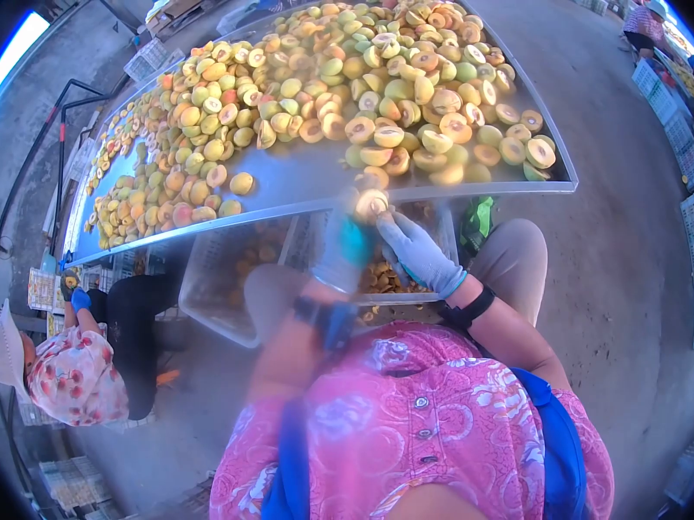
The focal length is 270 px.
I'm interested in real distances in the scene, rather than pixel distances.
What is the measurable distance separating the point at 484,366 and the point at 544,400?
85 millimetres

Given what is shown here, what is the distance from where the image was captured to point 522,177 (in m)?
0.438

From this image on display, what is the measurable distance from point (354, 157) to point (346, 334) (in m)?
0.352

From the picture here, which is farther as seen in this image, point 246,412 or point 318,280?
point 318,280

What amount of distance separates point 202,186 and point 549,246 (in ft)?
3.547

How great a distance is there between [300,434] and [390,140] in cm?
49.0

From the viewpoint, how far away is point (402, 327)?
421 millimetres

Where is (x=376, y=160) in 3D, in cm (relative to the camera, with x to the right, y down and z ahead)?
(5.4, -18.5, 47.0)

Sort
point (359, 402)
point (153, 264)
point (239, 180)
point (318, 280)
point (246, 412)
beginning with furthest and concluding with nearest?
point (153, 264), point (239, 180), point (318, 280), point (246, 412), point (359, 402)

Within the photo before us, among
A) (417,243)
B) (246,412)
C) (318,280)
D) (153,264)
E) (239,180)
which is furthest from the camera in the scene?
(153,264)

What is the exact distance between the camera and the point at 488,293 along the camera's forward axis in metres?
0.327

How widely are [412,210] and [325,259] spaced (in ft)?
1.441

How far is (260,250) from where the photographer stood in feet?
3.063

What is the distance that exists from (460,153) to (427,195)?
13.3 cm

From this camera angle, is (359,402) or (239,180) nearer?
(359,402)

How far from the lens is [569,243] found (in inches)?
27.26

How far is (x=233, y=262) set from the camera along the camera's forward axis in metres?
0.951

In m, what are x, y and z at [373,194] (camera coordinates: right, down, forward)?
(0.038, -0.096, 0.383)

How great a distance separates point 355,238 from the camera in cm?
37.4

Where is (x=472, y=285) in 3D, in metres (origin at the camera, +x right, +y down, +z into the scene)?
(0.169, 0.034, 0.332)

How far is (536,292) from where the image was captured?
0.357 m

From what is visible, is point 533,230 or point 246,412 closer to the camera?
point 246,412

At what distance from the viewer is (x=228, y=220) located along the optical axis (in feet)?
1.739
